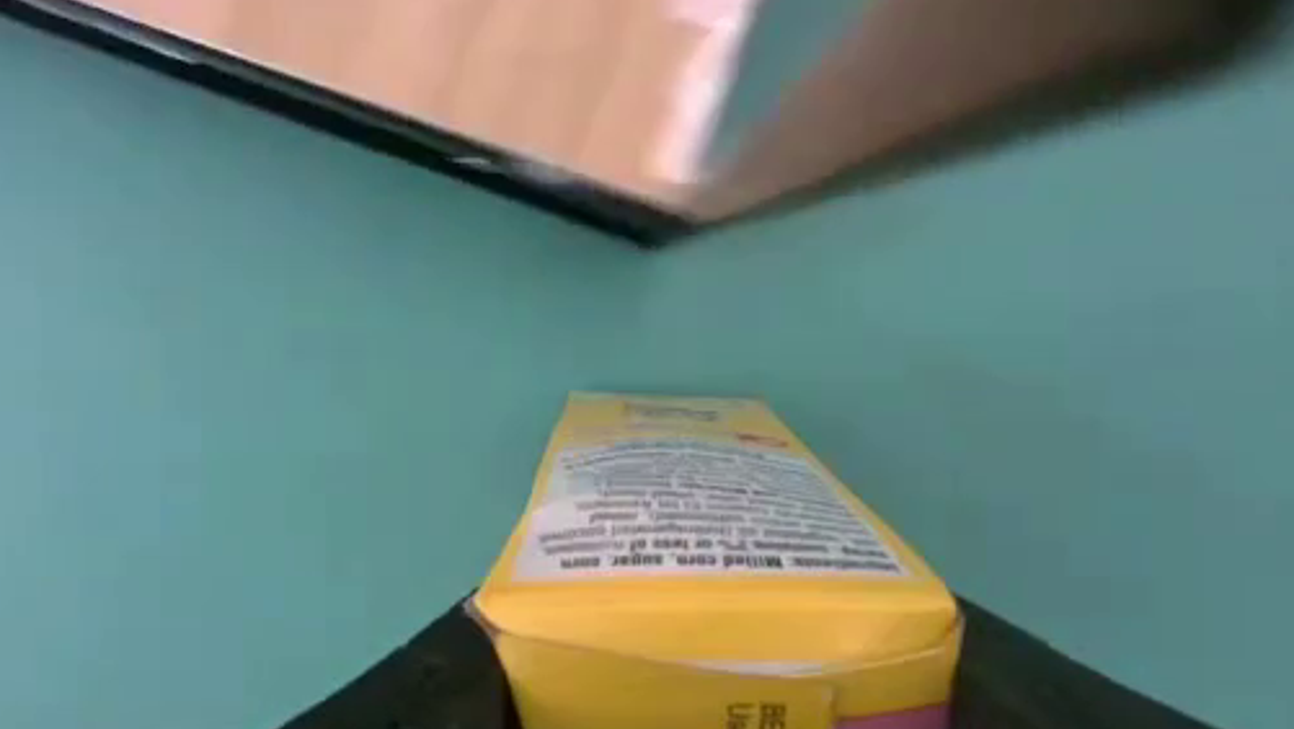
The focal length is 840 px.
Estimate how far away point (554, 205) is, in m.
0.182
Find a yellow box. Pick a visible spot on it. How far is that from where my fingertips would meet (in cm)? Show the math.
Where the fingertips would meet: pixel (699, 577), depth ≈ 11.0 cm
Yellow box: pixel (721, 619), depth ≈ 7.0 cm
Forward = object depth - fingertip depth = 7.0 - 11.0 = -4.0 cm
Right of the fingertips ≈ -0.2 cm
Down from the fingertips ≈ -0.3 cm
Distance = √(forward² + right² + down²) = √((-4.0)² + (-0.2)² + (-0.3)²) = 4.0 cm
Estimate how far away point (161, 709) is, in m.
0.206
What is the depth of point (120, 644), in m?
0.203
